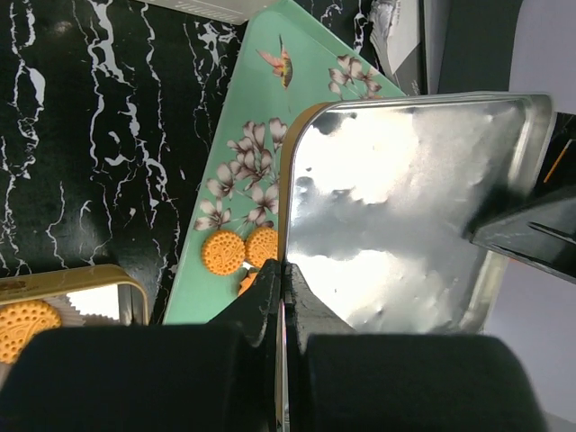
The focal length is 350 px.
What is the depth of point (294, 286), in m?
0.11
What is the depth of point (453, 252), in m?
0.22
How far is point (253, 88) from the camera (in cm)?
38.2
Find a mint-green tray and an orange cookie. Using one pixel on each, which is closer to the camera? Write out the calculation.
Mint-green tray: at (294, 67), depth ≈ 41.1 cm
Orange cookie: at (222, 249), depth ≈ 36.7 cm
Depths: 36.7 < 41.1
Answer: orange cookie
